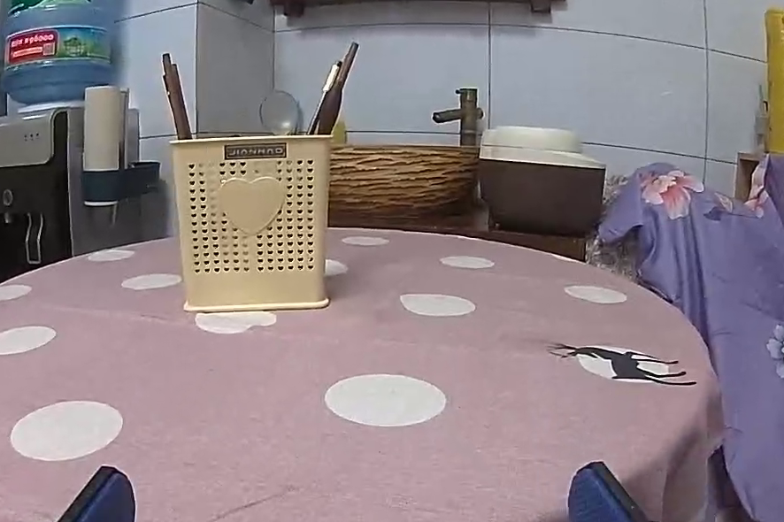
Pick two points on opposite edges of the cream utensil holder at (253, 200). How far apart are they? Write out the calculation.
Physical size ≈ 13.1 cm
Opposite edges: (178, 226), (326, 220)
Apparent size = √((326 − 178)² + (226 − 220)²) = 148 px
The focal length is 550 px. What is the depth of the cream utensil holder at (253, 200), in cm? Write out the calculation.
Distance = focal length × physical size / apparent size = 550 × 13.1 / 148 = 48.7 cm
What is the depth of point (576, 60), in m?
1.186
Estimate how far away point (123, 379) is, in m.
0.338
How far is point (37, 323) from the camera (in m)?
0.446
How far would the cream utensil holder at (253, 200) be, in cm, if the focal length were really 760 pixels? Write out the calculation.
Distance = focal length × physical size / apparent size = 760 × 13.1 / 148 = 67.3 cm
